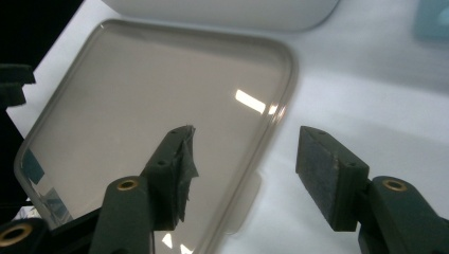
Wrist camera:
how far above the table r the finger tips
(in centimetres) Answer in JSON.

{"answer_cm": 4.8}

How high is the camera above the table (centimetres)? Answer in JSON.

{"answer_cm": 14.7}

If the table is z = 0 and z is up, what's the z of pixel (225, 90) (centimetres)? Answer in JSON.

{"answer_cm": 0.0}

